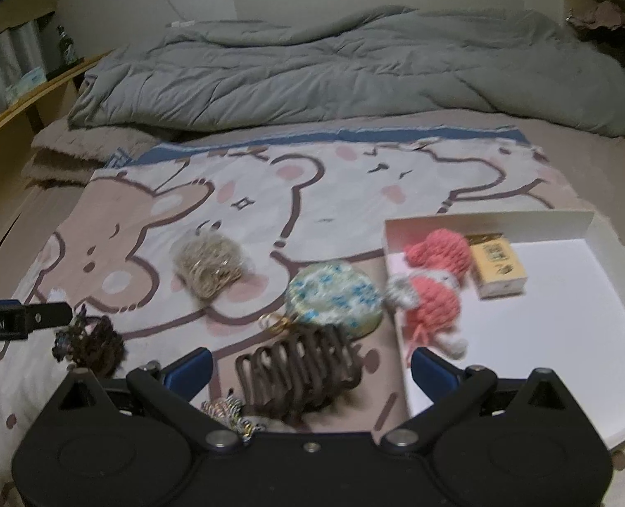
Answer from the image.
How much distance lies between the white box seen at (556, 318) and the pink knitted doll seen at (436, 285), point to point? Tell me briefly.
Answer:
About 0.160 metres, straight-line.
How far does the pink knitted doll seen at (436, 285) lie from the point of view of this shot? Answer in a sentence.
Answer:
The depth is 0.239 metres.
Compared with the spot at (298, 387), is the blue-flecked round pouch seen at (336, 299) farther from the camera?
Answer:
yes
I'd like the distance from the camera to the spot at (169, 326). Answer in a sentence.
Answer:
I'd estimate 0.307 metres.
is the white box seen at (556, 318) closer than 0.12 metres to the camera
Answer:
no
